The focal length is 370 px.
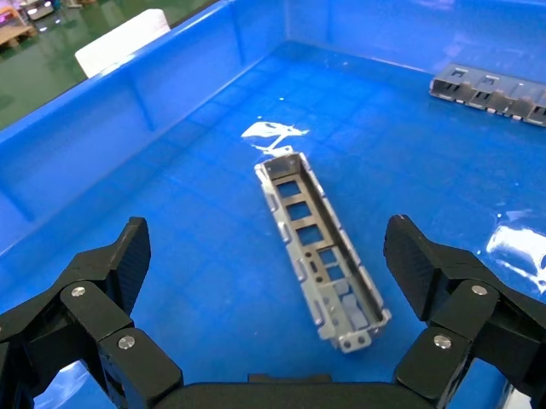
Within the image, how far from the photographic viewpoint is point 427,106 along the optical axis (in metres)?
0.299

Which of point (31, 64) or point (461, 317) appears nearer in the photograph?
point (461, 317)

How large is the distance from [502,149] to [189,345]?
241mm

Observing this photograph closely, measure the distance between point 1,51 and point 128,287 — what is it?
4239 mm

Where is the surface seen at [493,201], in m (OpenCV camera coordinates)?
(0.135, -0.002, 0.238)

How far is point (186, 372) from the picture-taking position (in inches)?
7.38

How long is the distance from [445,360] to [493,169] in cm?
21.2

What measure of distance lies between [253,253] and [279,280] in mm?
25

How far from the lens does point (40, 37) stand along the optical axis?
10.908 ft

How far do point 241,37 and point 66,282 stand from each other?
0.960ft

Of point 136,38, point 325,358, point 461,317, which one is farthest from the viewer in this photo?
point 136,38

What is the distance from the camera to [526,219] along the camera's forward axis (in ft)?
0.749

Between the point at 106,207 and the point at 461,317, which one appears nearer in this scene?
the point at 461,317

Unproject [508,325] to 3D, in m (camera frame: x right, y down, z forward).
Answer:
(0.063, 0.033, 0.104)

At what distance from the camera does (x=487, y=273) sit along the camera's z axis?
0.119 metres

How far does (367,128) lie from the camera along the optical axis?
29.1 cm

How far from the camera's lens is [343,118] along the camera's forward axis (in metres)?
0.301

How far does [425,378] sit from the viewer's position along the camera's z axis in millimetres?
75

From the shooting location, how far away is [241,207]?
0.254 metres

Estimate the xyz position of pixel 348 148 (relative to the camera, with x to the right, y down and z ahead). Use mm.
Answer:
(55, -41, 279)

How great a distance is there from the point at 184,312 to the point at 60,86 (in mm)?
3187

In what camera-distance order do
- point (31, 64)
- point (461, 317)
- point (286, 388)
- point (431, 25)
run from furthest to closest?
1. point (31, 64)
2. point (431, 25)
3. point (461, 317)
4. point (286, 388)

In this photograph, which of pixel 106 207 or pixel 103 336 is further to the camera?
pixel 106 207
